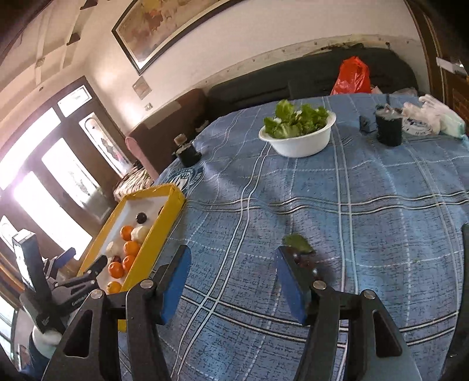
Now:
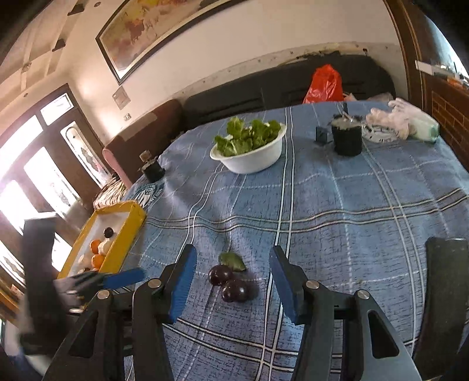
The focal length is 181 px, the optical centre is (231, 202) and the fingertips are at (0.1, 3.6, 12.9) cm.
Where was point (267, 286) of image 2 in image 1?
[341, 264]
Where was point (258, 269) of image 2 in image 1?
[329, 249]
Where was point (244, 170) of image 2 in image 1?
[296, 153]
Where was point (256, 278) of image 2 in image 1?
[327, 258]
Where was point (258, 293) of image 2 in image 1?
[331, 273]
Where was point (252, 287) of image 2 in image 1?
[323, 268]
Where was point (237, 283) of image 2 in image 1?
[311, 264]
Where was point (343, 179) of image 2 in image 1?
[392, 167]
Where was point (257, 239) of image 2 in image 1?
[322, 220]
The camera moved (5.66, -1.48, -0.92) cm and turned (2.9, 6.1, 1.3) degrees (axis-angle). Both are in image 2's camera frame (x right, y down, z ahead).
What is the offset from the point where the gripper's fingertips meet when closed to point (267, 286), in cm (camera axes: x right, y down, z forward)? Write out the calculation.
Match in image 1: (341, 264)
Lens distortion: too large to triangulate
Depth ≈ 16.2 cm
Right of the camera ≈ 3.5 cm
Down from the camera ≈ 8.3 cm
Offset = (right, down, depth) − fingertips = (3.5, 8.3, 16.2) − (0.1, 3.6, 12.9) = (3.4, 4.7, 3.3) cm
Would closing now pinch that exact spot? no
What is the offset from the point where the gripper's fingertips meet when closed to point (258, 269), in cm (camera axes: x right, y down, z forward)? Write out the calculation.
Match in image 1: (329, 249)
Lens distortion: too large to triangulate
Depth ≈ 18.2 cm
Right of the camera ≈ 2.8 cm
Down from the camera ≈ 7.2 cm
Offset = (right, down, depth) − fingertips = (2.8, 7.2, 18.2) − (0.1, 3.6, 12.9) = (2.7, 3.6, 5.3) cm
Would closing now pinch that exact spot? no
